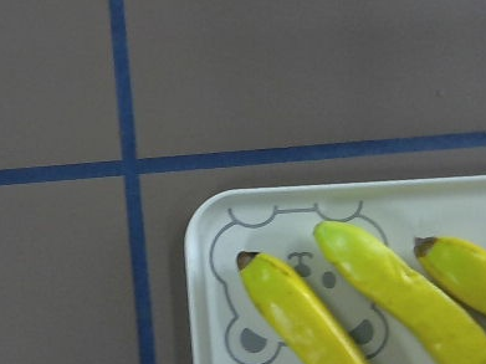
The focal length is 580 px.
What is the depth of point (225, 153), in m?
0.372
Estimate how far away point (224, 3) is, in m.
0.382
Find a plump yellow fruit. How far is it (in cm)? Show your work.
Position in the image: (282, 296)
Edges: (301, 358), (344, 328)
Size in the image = sqrt((344 - 301)^2 + (358 - 328)^2) = 52 px
Real size ≈ 3.0 cm
Depth = focal length * real size / size in the image = 580 * 3.0 / 52 = 33.5 cm
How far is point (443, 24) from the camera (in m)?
0.386
